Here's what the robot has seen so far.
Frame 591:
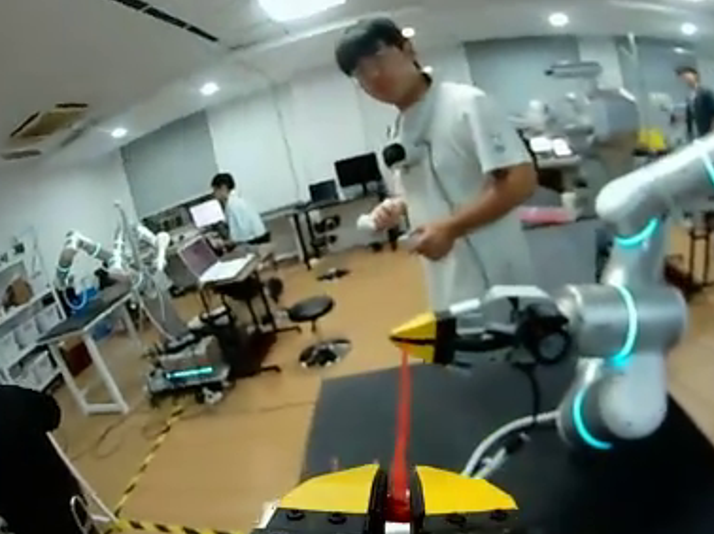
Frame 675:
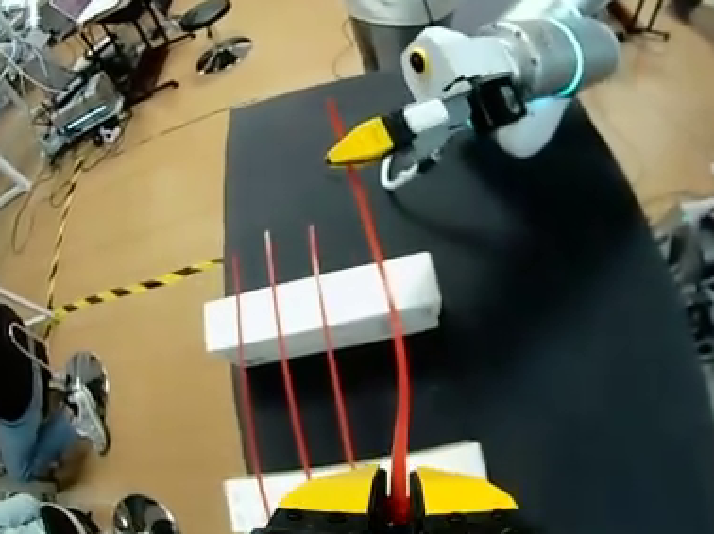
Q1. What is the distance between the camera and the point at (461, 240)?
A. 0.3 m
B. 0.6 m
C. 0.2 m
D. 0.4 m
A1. B. 0.6 m

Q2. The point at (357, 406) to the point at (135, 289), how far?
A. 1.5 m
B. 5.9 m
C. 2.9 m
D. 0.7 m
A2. A. 1.5 m

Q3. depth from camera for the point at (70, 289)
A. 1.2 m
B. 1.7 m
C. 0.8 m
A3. B. 1.7 m

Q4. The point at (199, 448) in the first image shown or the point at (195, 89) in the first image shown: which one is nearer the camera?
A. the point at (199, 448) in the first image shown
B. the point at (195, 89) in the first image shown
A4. A. the point at (199, 448) in the first image shown

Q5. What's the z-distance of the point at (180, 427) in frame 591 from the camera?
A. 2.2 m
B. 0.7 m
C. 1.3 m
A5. A. 2.2 m

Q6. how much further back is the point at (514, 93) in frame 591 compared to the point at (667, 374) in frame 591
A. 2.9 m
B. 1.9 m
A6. A. 2.9 m

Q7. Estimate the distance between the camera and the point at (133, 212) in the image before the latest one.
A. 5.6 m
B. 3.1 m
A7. A. 5.6 m

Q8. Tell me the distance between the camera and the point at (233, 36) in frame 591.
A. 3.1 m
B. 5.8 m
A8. A. 3.1 m

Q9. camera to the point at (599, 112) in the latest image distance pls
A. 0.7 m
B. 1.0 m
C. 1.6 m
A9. C. 1.6 m

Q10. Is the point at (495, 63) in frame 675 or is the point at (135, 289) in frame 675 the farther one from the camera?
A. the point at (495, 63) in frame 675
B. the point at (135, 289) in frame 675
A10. B. the point at (135, 289) in frame 675

